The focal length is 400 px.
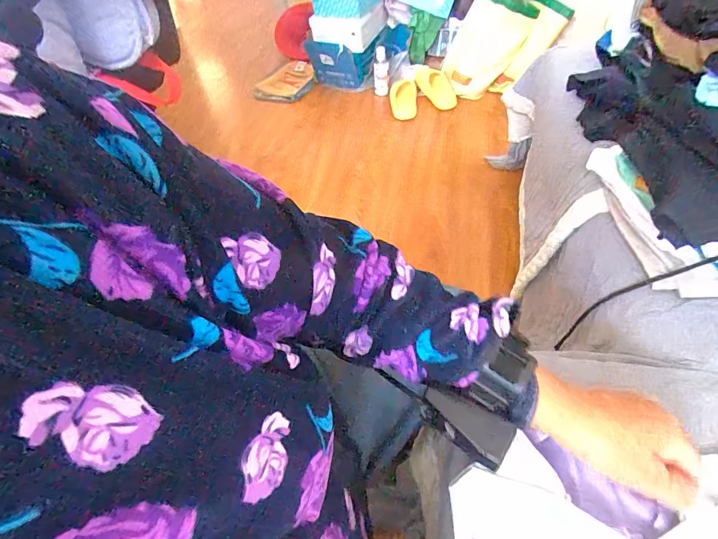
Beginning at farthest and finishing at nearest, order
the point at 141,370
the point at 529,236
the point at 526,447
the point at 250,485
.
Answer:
the point at 529,236, the point at 526,447, the point at 250,485, the point at 141,370

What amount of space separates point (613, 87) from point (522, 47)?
3.364 feet

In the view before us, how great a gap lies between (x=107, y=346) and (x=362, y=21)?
1866mm

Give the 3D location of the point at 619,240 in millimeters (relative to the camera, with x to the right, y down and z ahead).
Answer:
(358, -40, 545)

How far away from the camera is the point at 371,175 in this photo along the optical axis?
148.6 cm

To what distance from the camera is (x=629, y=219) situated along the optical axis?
0.525 meters

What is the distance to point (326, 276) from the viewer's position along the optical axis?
0.265m

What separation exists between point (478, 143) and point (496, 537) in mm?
1329

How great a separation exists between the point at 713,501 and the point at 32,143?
1.553 ft

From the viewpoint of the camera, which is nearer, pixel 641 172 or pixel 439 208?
pixel 641 172

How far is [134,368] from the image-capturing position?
162mm

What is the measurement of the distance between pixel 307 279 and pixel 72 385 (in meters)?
0.141

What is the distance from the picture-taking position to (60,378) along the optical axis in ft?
0.454

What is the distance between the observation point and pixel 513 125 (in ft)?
3.900

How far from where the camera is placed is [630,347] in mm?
464

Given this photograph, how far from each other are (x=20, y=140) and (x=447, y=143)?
1.484 metres

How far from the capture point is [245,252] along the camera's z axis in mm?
219

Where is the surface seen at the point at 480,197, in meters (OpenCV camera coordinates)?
(0.369, -0.218, 1.205)

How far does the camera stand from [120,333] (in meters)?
0.159

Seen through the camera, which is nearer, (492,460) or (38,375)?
(38,375)

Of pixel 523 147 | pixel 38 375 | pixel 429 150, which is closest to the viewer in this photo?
pixel 38 375

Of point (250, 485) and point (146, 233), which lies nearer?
point (146, 233)

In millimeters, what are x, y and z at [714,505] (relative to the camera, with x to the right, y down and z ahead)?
(267, 177, 298)
